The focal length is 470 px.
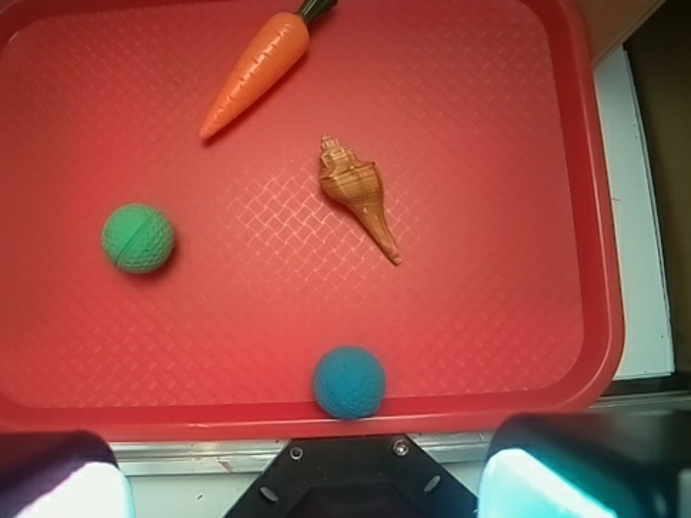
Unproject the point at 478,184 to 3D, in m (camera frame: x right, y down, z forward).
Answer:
(0.086, -0.048, 0.316)

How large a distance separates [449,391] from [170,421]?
171 millimetres

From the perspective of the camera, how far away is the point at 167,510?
10.68 inches

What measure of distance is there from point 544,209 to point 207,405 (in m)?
0.249

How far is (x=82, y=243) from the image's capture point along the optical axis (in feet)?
0.938

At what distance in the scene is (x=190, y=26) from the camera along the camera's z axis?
0.314m

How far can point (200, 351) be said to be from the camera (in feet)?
0.929

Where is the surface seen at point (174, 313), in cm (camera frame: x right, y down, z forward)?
(-10.6, 3.4, 28.5)

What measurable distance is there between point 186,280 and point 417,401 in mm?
162

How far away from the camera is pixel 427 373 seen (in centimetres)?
29.5

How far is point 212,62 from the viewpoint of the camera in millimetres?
312

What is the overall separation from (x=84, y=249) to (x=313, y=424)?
0.598ft

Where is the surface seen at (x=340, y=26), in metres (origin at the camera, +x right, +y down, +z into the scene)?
(-0.003, -0.157, 0.323)

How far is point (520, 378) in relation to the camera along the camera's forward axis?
0.301 meters

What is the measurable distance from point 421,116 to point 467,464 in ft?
0.734

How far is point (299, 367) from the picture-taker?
28.8 centimetres

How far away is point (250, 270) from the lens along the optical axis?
0.294 metres

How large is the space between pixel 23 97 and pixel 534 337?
14.73 inches
